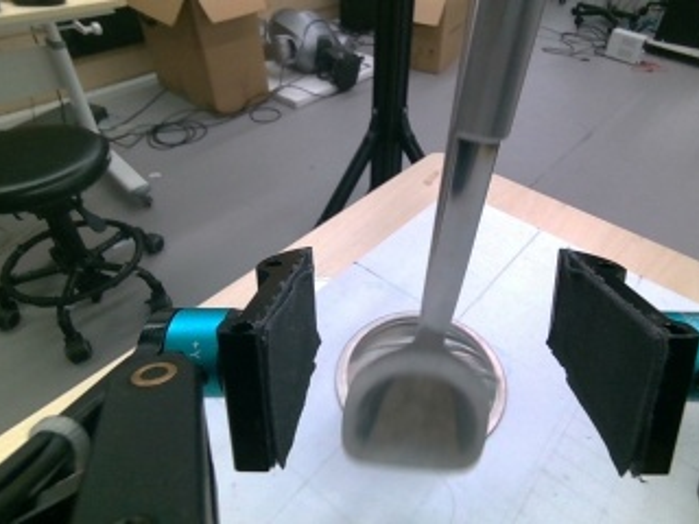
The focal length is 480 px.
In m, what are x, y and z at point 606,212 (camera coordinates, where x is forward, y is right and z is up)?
(1.658, 0.941, 0.180)

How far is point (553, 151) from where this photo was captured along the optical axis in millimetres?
1975

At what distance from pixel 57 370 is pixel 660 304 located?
4.105ft

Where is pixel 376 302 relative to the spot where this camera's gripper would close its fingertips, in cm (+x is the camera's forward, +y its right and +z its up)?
(36.9, 1.0, -3.3)

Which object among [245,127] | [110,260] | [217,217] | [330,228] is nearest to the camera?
[330,228]

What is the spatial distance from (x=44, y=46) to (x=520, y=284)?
66.32 inches

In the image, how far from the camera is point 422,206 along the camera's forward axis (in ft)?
2.06

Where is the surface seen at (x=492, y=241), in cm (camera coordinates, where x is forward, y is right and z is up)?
(55.1, 17.1, 2.5)

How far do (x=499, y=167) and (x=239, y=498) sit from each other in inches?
70.21

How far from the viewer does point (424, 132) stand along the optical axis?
207.1 cm

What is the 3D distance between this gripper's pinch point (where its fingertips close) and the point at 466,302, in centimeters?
38.3

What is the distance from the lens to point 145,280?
1.27 m

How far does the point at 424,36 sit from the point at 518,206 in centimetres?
205.9

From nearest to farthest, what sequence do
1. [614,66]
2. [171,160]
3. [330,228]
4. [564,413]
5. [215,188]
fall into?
[564,413] → [330,228] → [215,188] → [171,160] → [614,66]

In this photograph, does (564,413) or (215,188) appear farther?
(215,188)

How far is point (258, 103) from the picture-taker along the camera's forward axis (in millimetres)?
2209

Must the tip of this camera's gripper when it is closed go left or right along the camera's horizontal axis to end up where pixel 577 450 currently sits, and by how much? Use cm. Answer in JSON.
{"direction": "right", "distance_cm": 16.3}

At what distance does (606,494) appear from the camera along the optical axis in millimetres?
338

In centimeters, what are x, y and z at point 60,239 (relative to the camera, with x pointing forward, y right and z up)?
(120.2, -69.5, 5.6)

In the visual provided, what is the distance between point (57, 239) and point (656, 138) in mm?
2340

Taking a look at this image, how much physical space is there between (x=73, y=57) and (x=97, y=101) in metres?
0.19

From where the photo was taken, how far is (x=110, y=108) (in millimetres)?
2160

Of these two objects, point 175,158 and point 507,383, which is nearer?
point 507,383

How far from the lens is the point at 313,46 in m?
2.27

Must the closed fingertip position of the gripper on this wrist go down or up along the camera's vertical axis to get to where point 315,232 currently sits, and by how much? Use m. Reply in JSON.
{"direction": "up", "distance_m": 0.044}

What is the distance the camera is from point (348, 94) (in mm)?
2291

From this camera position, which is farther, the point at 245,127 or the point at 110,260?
the point at 245,127
